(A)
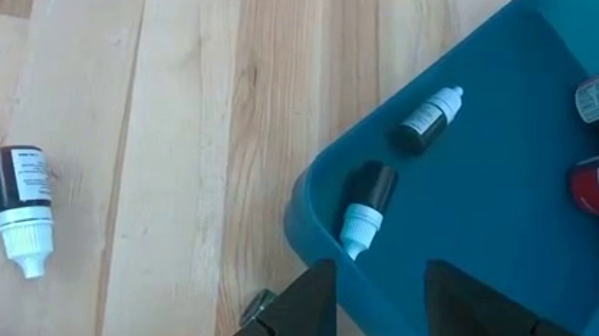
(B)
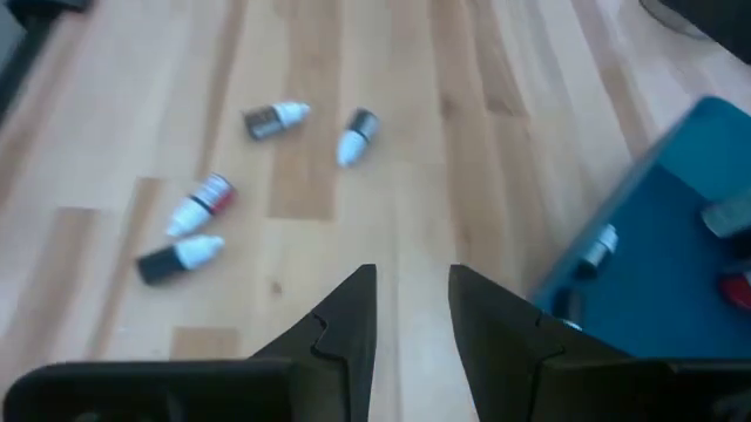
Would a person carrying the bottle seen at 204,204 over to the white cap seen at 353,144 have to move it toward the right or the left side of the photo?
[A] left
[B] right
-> B
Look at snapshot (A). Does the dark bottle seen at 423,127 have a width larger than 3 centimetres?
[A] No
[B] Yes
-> A
